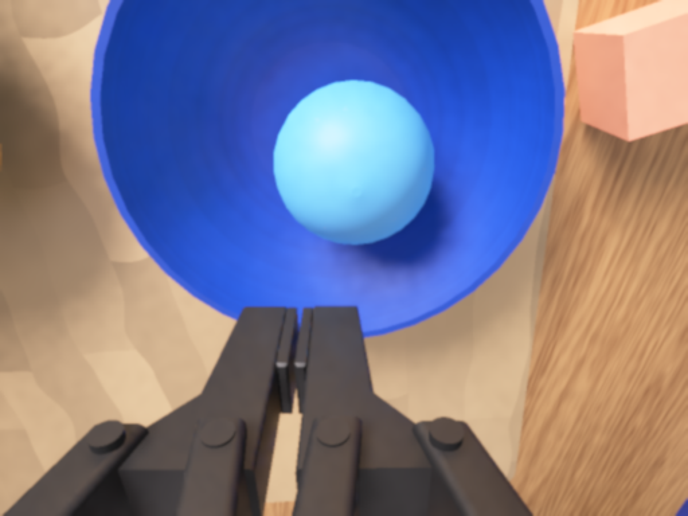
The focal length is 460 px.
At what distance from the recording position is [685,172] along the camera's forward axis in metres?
0.20

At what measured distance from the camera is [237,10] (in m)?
0.16

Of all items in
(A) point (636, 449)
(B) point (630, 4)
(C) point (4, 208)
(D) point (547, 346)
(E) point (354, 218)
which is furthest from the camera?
(A) point (636, 449)

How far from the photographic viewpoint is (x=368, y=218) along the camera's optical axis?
14.6 cm

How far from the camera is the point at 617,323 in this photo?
0.24 meters

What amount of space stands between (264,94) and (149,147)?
4.8 cm

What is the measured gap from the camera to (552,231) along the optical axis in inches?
8.48

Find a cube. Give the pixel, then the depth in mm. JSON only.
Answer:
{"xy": [634, 70], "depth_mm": 150}

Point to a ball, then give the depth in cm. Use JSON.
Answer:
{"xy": [354, 163], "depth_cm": 13.7}

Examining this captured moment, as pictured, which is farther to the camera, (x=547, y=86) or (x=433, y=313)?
(x=433, y=313)

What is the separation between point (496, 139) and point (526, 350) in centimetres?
12.7

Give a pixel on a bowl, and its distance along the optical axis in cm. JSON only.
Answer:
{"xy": [230, 102], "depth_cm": 18.2}

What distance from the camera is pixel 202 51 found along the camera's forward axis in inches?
6.46

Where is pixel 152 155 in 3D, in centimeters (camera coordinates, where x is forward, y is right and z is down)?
(16.8, -7.0, -3.8)

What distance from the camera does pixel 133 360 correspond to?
0.811 ft

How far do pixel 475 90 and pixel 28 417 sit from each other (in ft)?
0.96

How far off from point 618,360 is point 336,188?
204mm

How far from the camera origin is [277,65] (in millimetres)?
177

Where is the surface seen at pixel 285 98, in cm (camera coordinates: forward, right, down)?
(18.2, -2.3, -6.3)

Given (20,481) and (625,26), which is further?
(20,481)
